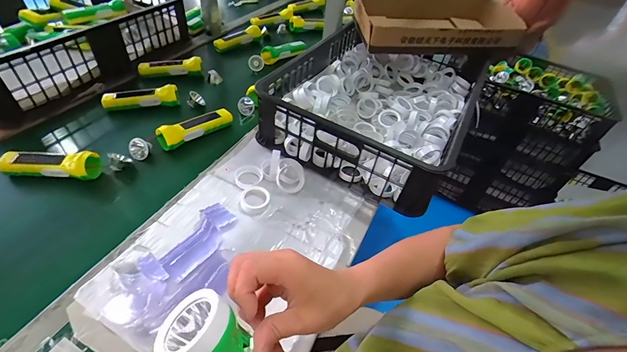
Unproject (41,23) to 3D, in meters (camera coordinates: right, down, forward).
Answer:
(-0.782, -0.438, 0.892)

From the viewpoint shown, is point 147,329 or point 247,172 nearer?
point 147,329

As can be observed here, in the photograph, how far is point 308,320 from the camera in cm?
25.5

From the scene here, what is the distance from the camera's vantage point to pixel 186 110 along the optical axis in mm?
785

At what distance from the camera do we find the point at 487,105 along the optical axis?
4.430ft

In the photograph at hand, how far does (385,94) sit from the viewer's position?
2.950ft

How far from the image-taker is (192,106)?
2.562ft

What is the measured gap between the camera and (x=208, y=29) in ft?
3.421

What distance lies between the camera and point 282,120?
668mm

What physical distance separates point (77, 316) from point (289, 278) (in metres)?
0.365

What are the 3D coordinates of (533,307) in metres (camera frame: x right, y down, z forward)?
(0.149, 0.089, 0.210)

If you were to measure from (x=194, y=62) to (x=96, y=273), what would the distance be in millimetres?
615

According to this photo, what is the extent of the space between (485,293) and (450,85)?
0.810m

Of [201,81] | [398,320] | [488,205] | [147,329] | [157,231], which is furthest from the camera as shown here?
[488,205]

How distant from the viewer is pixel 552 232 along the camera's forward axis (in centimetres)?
22.9

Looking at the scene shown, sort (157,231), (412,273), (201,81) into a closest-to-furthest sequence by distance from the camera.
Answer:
1. (412,273)
2. (157,231)
3. (201,81)

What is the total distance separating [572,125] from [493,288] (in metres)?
1.410

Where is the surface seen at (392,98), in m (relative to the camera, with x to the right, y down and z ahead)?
(0.219, -0.215, 0.858)

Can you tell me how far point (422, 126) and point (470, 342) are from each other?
613 mm

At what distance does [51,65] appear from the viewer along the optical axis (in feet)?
2.295

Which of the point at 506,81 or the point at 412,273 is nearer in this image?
the point at 412,273

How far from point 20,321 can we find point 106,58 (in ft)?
2.065

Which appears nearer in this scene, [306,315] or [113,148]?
[306,315]
